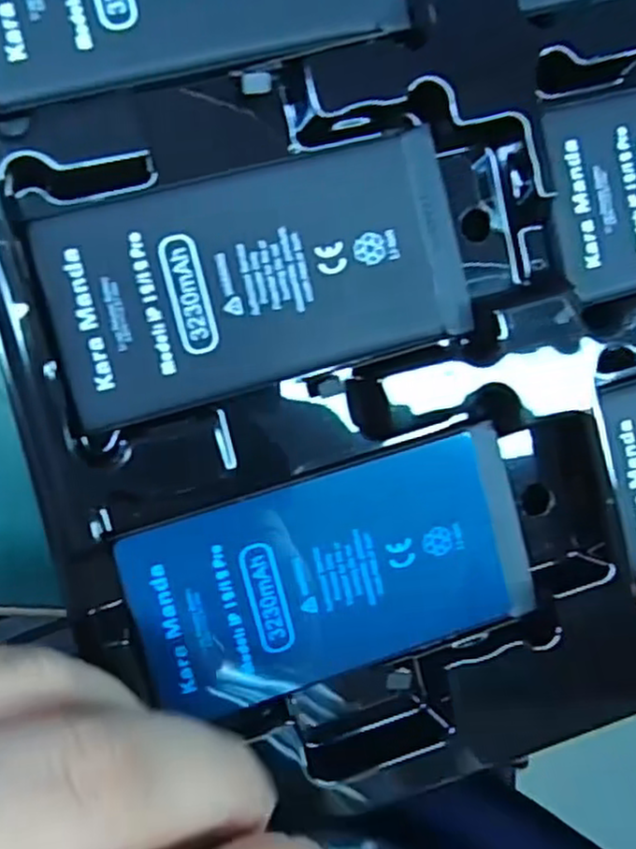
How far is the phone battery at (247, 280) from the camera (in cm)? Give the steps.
Edge pixels: (50, 327), (452, 227)
Physical size: about 8.3 cm
Size in the image = sqrt((452 - 50)^2 + (327 - 227)^2) = 414 px
Focal length: about 700 px
Depth = focal length * physical size / size in the image = 700 * 8.3 / 414 = 14.0 cm
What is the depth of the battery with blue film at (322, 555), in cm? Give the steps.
Edge pixels: (139, 637), (518, 513)
Physical size: about 8.4 cm
Size in the image = sqrt((518 - 139)^2 + (637 - 513)^2) = 399 px
Depth = focal length * physical size / size in the image = 700 * 8.4 / 399 = 14.7 cm
